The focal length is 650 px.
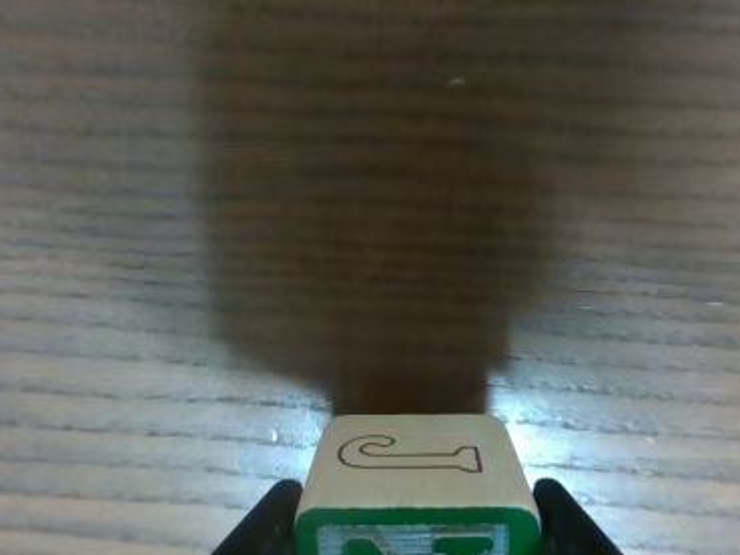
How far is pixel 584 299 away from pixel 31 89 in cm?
9.5

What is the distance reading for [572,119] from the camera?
0.101 meters

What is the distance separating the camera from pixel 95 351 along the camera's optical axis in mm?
116

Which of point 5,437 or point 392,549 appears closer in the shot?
point 392,549

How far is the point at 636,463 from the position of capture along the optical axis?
0.385 ft

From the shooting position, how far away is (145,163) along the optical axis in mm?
106

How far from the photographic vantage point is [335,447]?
0.093m

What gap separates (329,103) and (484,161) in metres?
0.026

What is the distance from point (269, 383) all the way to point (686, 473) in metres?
0.079

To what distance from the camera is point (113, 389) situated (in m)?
0.118

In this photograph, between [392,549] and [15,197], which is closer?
[392,549]

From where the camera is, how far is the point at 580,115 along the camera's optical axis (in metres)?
0.101

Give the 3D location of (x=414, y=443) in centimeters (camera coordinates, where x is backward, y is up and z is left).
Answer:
(-9.3, -2.4, -0.6)

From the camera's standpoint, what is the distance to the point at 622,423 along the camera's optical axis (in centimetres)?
11.5

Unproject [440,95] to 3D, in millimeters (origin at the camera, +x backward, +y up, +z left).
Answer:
(-101, 28, -11)

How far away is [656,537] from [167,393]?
0.096 metres

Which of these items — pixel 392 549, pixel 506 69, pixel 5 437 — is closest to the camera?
pixel 392 549

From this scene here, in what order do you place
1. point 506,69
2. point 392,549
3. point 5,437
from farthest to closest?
point 5,437 > point 506,69 > point 392,549

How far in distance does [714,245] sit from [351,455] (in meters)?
0.069

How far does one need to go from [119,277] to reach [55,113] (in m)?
0.028

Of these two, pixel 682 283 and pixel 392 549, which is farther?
pixel 682 283

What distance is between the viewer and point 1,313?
11.4 cm

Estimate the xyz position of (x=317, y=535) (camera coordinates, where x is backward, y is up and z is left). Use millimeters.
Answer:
(-76, -30, 6)
